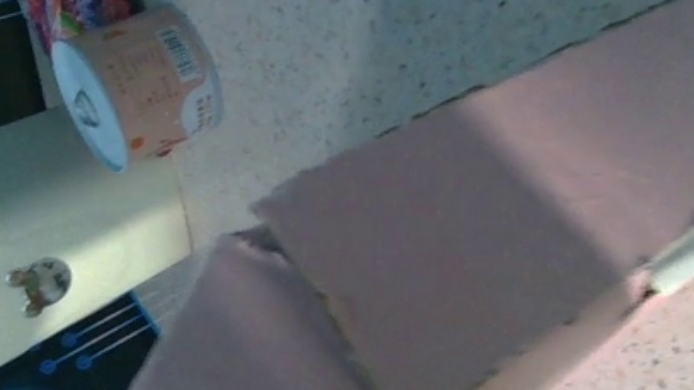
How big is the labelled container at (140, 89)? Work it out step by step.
Real size ≈ 7.2 cm
Edges: (116, 24), (166, 154)
Size in pixels = √((166 - 116)² + (154 - 24)²) = 139 px
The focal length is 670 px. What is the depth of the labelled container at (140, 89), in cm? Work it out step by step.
Distance from the camera = focal length · real size / size in pixels = 670 · 7.2 / 139 = 34.7 cm
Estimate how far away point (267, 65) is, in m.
0.311
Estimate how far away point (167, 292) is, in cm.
68.6
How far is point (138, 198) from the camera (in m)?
0.475
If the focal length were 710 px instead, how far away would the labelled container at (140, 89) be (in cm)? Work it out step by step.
Distance from the camera = focal length · real size / size in pixels = 710 · 7.2 / 139 = 36.8 cm
